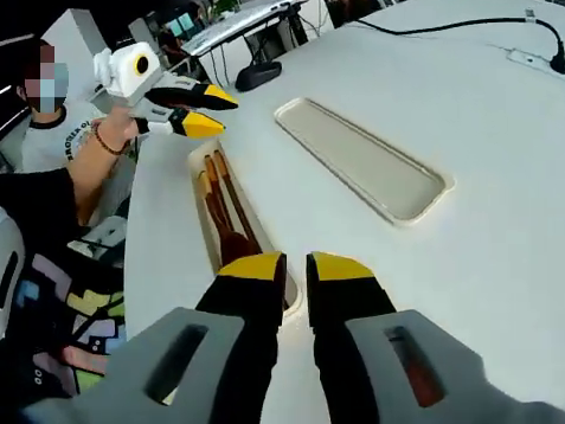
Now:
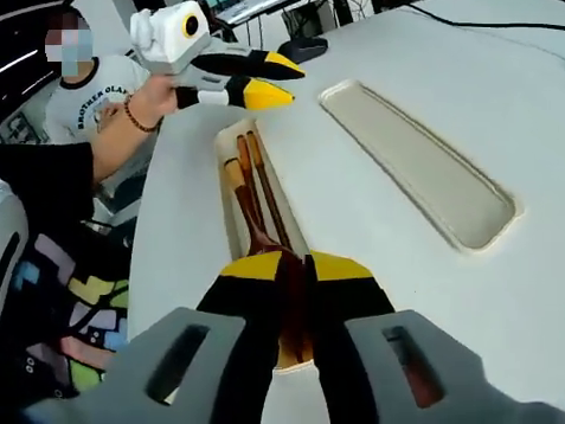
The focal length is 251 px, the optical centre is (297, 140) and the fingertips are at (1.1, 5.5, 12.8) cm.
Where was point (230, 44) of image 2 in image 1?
[179, 77]
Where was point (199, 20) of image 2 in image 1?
[149, 59]
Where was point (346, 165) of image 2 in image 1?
[298, 170]
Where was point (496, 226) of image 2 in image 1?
[427, 200]
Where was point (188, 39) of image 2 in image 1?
[140, 77]
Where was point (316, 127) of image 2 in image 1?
[272, 141]
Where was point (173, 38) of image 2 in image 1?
[127, 76]
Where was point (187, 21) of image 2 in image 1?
[138, 61]
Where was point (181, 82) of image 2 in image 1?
[136, 113]
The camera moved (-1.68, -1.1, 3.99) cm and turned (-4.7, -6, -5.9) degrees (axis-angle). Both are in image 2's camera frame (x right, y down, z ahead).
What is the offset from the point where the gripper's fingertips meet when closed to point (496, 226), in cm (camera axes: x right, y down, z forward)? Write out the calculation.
Match in image 1: (427, 200)
Lens distortion: too large to triangulate
Estimated depth: about 11.3 cm
Right of the camera: about 12.5 cm
Down from the camera: about 5.4 cm
From the fingertips = (right, down, depth) - fingertips = (12.5, 5.4, 11.3) - (1.1, 5.5, 12.8) = (11.4, -0.1, -1.5) cm
Between the fingers? no
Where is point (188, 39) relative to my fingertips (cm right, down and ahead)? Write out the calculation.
Match in image 1: (140, 77)
Lens distortion: too large to triangulate
Estimated depth: about 23.6 cm
Right of the camera: about -11.7 cm
Down from the camera: about -10.9 cm
From the fingertips = (right, down, depth) - fingertips = (-11.7, -10.9, 23.6) - (1.1, 5.5, 12.8) = (-12.8, -16.4, 10.8) cm
Between the fingers? no
